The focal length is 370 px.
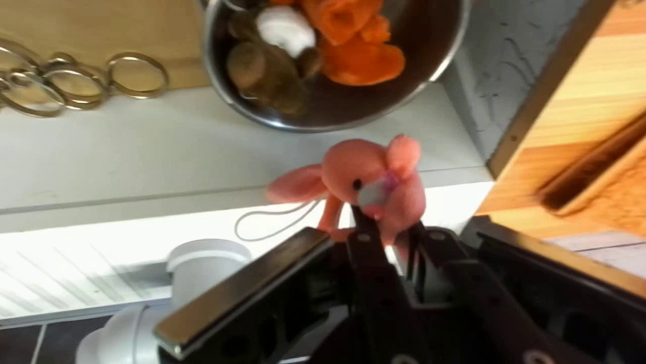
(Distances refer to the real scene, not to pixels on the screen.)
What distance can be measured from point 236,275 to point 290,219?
0.097 m

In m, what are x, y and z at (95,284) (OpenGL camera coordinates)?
(-0.142, -0.065, -0.233)

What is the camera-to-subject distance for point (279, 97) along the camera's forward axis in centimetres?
19.3

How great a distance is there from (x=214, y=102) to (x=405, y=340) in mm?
190

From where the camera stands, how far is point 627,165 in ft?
0.568

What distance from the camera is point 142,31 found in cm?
20.1

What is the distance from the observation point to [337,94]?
0.205m

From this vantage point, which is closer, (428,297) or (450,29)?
(428,297)

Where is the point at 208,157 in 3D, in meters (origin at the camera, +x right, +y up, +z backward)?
(-0.063, 0.013, -0.205)

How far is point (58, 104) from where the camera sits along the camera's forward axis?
0.739 ft

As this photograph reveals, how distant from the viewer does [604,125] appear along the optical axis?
170 millimetres

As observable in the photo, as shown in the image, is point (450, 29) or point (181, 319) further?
point (450, 29)

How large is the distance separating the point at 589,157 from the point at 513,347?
6.13 inches

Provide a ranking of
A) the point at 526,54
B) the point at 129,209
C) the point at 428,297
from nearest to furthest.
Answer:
the point at 428,297, the point at 526,54, the point at 129,209

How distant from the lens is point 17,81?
0.693 feet

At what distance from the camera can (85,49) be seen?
206mm

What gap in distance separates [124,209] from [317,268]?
0.405ft
